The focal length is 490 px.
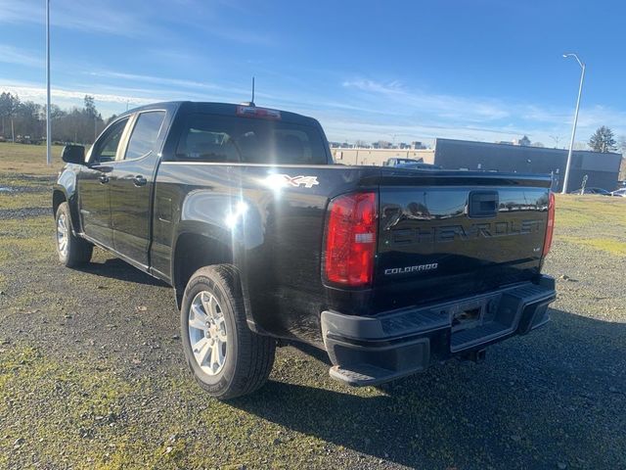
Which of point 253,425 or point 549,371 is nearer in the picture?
point 253,425

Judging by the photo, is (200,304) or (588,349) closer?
(200,304)

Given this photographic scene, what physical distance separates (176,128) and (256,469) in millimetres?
2717

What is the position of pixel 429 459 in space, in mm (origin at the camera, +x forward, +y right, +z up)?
(2787, 658, -1264)

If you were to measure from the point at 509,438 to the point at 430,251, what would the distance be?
4.39 feet

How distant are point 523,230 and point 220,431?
7.61ft

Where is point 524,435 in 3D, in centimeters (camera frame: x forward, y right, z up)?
(308, 132, -125)

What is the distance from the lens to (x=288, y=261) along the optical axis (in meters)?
2.66

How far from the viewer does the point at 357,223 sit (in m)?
2.40

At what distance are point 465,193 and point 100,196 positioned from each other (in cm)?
376

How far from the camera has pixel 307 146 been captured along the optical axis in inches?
197

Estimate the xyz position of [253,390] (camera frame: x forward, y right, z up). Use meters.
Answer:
(3.18, -0.38, -1.00)

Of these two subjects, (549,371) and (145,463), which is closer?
(145,463)

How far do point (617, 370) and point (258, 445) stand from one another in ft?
10.2

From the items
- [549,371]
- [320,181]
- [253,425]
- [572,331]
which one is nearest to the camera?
[320,181]

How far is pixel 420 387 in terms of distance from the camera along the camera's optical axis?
3.61m

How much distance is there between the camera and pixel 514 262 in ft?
10.9

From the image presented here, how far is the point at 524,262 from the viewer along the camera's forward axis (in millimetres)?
3412

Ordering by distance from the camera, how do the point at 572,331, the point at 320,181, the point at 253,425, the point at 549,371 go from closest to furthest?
the point at 320,181
the point at 253,425
the point at 549,371
the point at 572,331

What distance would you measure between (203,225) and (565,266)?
662 cm

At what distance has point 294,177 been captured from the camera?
106 inches

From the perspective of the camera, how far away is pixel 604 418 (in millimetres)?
3340

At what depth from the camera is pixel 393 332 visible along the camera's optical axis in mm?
2445
